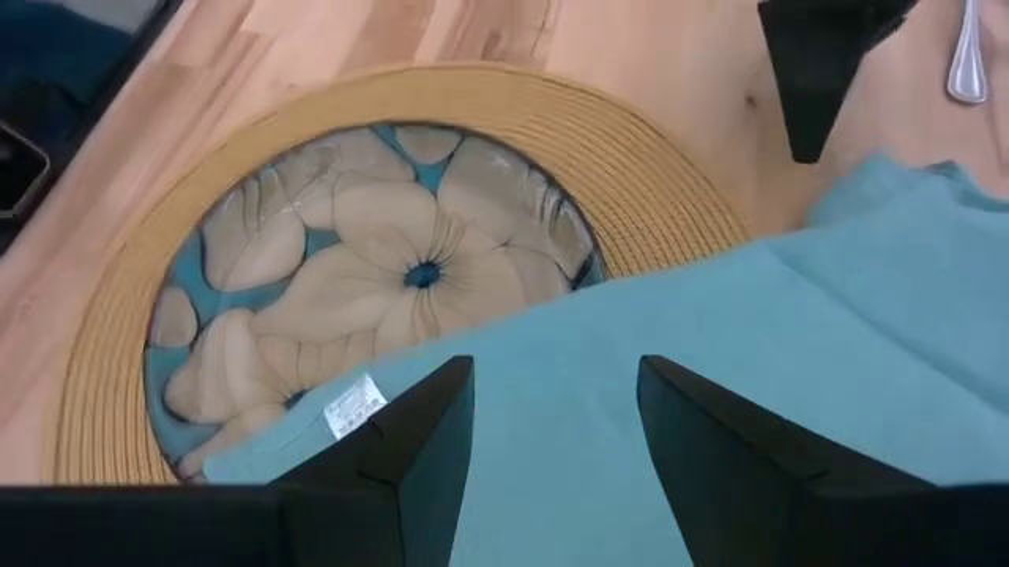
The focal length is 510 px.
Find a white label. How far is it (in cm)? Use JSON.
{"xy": [358, 402], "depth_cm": 22.3}
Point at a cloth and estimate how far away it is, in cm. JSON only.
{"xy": [842, 320], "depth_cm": 21.0}
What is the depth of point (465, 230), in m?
0.27
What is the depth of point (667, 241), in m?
0.27
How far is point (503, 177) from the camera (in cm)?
26.7
